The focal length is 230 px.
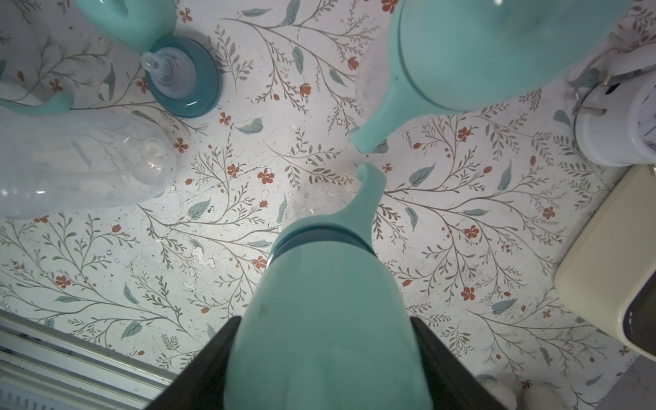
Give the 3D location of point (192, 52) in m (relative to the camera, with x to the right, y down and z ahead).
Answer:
(-0.120, -0.125, 0.207)

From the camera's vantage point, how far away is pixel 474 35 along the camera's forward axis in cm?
7.5

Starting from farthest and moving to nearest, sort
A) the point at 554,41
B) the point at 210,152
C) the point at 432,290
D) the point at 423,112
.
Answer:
the point at 432,290
the point at 210,152
the point at 423,112
the point at 554,41

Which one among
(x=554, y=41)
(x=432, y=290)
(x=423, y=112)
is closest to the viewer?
(x=554, y=41)

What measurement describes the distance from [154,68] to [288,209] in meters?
0.162

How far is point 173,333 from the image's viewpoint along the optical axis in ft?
0.947

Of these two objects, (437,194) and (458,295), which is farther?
(458,295)

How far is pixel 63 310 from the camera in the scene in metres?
0.279

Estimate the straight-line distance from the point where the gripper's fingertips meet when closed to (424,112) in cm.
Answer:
11.4

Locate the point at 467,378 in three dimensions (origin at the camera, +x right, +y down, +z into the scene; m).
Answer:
(0.041, 0.047, 0.065)

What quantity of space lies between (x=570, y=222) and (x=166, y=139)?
459 mm

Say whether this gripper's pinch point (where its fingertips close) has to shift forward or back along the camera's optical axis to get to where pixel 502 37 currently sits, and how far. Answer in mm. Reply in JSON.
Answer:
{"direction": "back", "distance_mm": 24}

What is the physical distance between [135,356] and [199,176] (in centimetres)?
24.2

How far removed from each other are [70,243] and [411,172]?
39.4 centimetres

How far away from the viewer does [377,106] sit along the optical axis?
0.784 feet

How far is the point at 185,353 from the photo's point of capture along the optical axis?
0.294 metres

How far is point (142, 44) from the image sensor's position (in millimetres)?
208

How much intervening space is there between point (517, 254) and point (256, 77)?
0.351 meters

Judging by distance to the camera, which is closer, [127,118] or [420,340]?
[420,340]

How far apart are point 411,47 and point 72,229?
1.221 ft

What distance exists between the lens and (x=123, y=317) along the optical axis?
28.3 cm

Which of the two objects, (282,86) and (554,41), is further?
(282,86)

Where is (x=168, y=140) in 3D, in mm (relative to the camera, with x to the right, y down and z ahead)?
(-162, -58, 236)

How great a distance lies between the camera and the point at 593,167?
0.841 feet

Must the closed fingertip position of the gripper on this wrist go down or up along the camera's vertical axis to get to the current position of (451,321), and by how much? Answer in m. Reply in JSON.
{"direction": "down", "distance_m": 0.093}

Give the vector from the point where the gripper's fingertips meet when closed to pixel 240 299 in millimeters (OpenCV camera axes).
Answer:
(-105, 62, 186)

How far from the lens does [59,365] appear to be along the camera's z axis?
29.4cm
